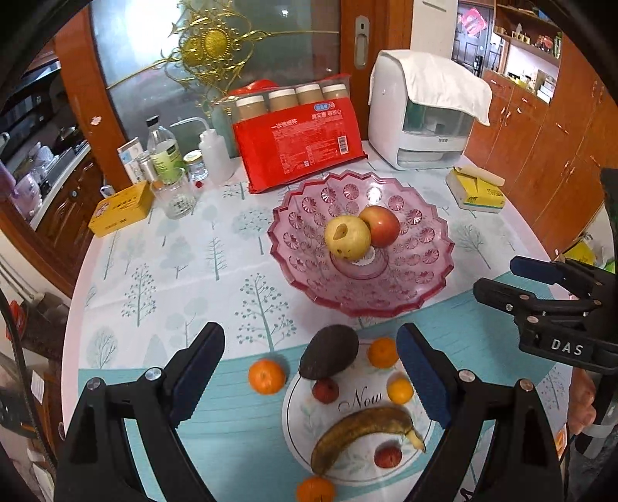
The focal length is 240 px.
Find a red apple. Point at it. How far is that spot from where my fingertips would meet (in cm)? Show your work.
Where the fingertips would meet: at (307, 323), depth ~ 13.1 cm
Red apple: at (382, 224), depth ~ 34.7 cm
Forward = object depth - fingertip depth = 34.7 - 13.1 = 21.6 cm
Right of the fingertips ~ 11.5 cm
Down from the fingertips ~ -9.2 cm
Total distance = sqrt(forward**2 + right**2 + down**2) = sqrt(21.6**2 + 11.5**2 + (-9.2)**2) = 26.1 cm
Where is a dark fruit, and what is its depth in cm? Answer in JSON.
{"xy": [325, 391], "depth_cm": 24.6}
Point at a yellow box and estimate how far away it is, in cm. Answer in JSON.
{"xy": [127, 206], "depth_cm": 42.5}
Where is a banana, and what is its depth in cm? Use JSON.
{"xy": [385, 419], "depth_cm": 22.0}
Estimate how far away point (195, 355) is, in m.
0.082
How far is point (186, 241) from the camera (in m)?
0.414
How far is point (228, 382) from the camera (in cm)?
27.4
